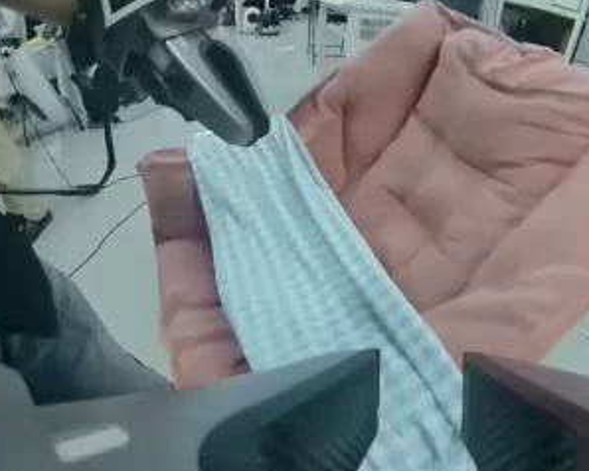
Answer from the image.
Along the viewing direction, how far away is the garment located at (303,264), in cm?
I'd estimate 42.1 cm.
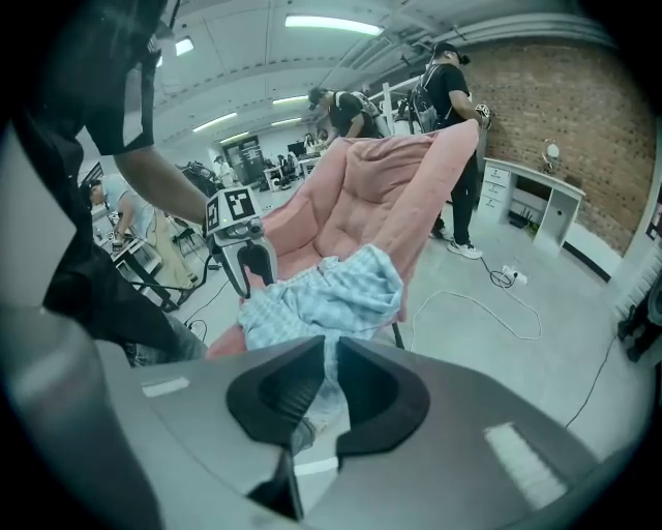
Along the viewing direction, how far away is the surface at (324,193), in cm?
I'd estimate 66.1 cm.
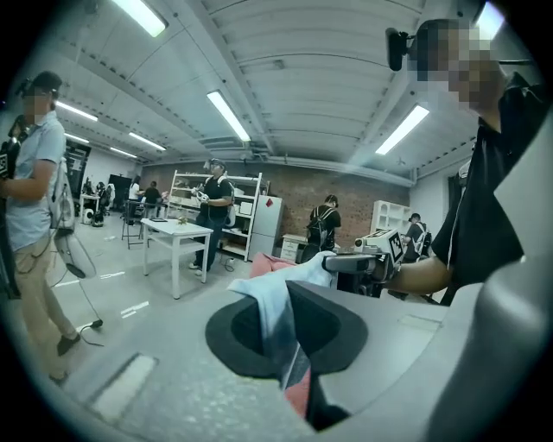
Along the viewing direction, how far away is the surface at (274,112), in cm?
I'd estimate 200.2 cm.
